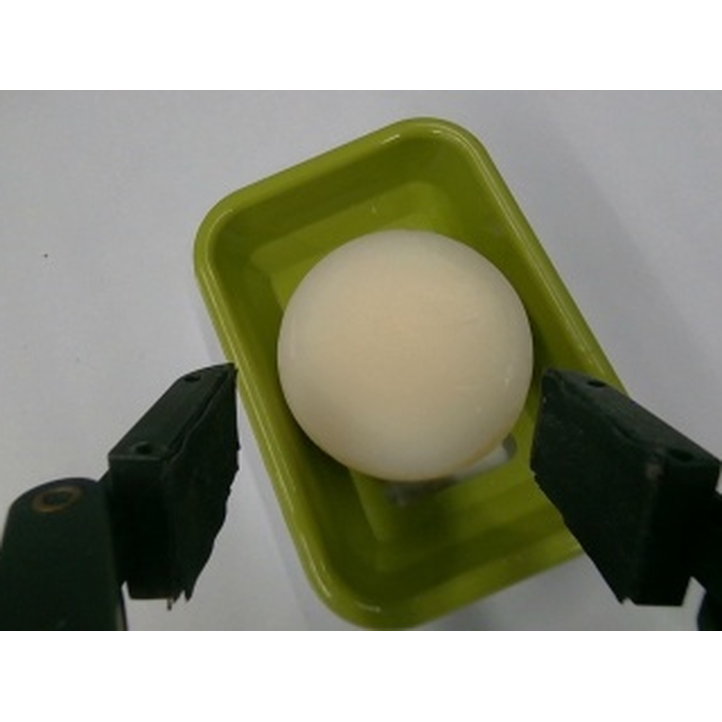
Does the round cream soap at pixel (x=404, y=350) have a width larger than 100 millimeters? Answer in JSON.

{"result": false}

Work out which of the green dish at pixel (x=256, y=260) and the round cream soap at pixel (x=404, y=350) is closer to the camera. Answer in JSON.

{"result": "round cream soap"}

